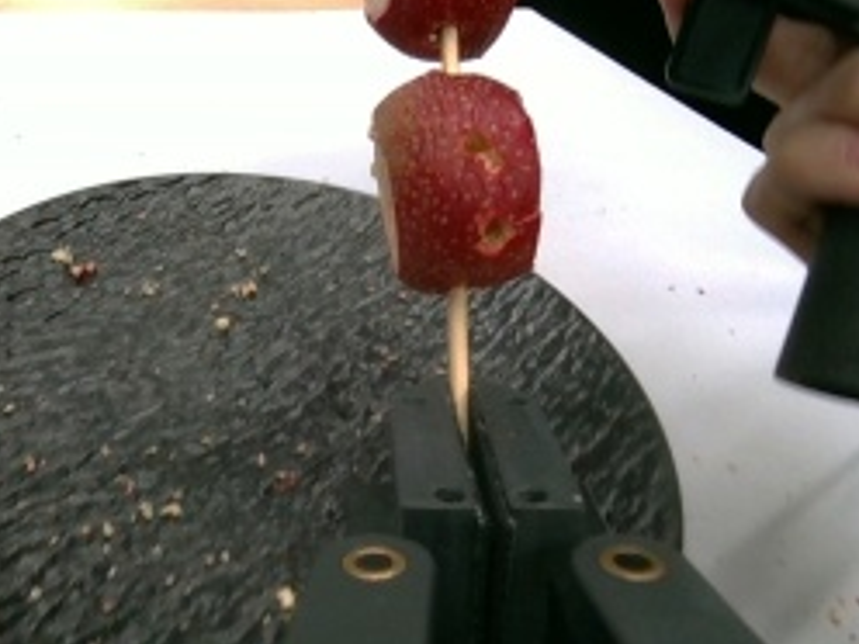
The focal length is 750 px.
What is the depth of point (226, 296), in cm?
23.6
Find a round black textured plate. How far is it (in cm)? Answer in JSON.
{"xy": [112, 424], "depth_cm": 19.1}
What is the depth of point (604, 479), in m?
0.208
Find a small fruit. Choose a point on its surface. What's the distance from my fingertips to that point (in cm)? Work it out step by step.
Where the fingertips would meet: pixel (445, 452), depth ≈ 11.4 cm
Small fruit: pixel (455, 167), depth ≈ 9.3 cm
Ahead = object depth − fingertip depth = 9.3 − 11.4 = -2.1 cm
Right of the fingertips ≈ 0.0 cm
Down from the fingertips ≈ -3.6 cm
Total distance = √(ahead² + right² + down²) = √((-2.1)² + 0.0² + (-3.6)²) = 4.2 cm
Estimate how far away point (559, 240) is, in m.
0.333
